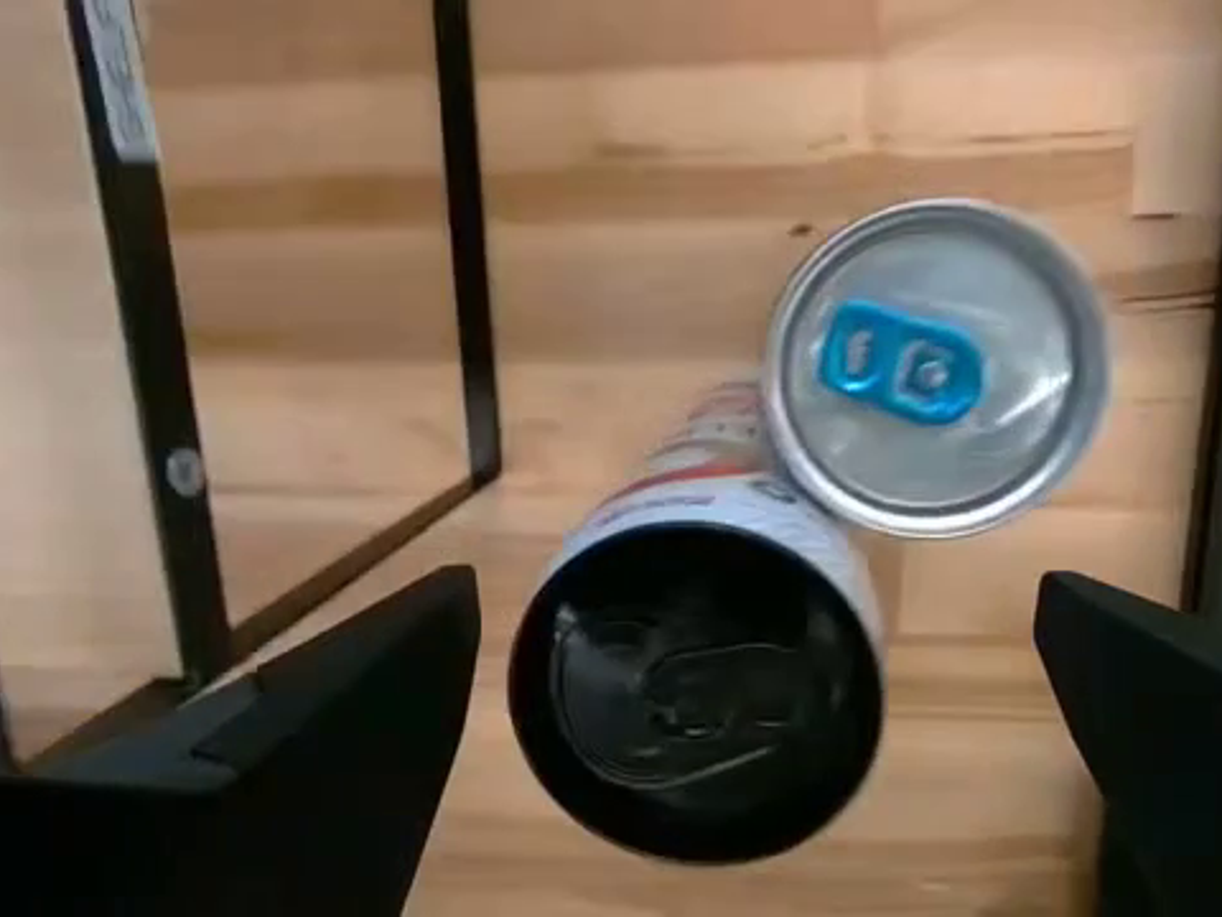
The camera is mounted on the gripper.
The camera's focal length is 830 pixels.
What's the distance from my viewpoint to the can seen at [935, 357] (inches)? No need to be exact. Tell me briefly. The can seen at [935, 357] appears at a camera distance of 5 in.
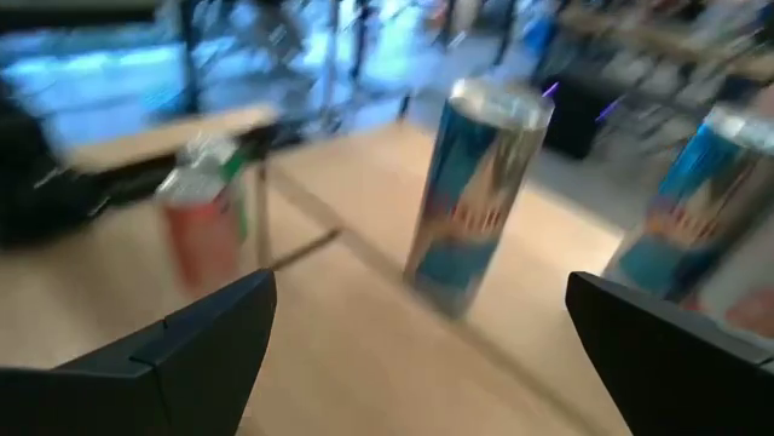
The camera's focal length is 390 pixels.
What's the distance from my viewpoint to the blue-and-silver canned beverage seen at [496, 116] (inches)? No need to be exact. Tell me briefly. The blue-and-silver canned beverage seen at [496, 116] appears at a camera distance of 7 in.
